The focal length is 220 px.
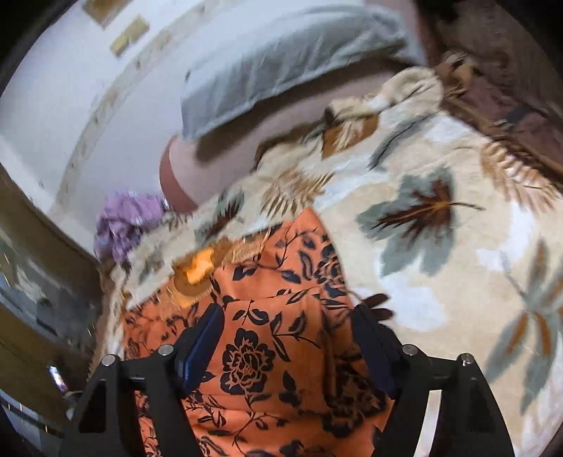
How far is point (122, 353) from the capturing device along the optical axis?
1.234ft

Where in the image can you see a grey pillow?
[282, 59]

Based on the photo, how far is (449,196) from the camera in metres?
0.198

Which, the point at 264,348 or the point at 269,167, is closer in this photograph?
the point at 264,348

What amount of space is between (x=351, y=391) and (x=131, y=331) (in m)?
0.411

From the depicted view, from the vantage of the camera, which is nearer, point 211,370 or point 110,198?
point 211,370

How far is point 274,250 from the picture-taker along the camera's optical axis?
0.282m

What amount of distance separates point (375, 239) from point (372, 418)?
18.5 cm

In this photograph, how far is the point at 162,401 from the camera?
0.149 ft

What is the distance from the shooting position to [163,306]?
378 mm

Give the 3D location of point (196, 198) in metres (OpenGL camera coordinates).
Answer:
(-0.244, 0.135, -0.549)

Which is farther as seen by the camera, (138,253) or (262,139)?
(138,253)

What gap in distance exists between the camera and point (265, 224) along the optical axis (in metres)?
0.349

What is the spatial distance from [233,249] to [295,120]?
1.047 feet

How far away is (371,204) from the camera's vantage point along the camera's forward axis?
0.254m

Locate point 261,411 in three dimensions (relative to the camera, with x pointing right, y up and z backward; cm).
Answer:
(-2.4, -16.8, -17.3)

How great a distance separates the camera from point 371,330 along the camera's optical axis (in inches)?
3.24

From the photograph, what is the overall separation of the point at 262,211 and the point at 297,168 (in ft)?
0.376
